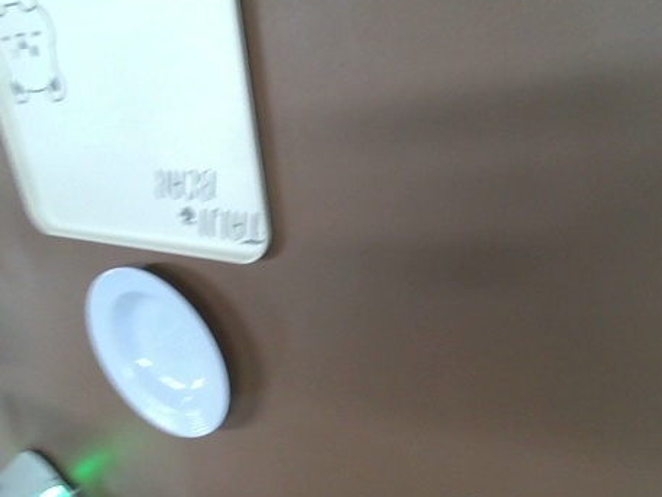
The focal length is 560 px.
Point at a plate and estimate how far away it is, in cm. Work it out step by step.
Pixel: (155, 348)
Edge pixels: (109, 271), (206, 434)
Size in the image = √((206 - 109)² + (434 - 271)²) = 190 px
Actual size ≈ 21.6 cm
Depth = focal length · actual size / size in the image = 560 · 21.6 / 190 = 63.7 cm
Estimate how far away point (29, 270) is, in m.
0.79
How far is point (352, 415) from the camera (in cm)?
55.8
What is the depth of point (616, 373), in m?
0.40
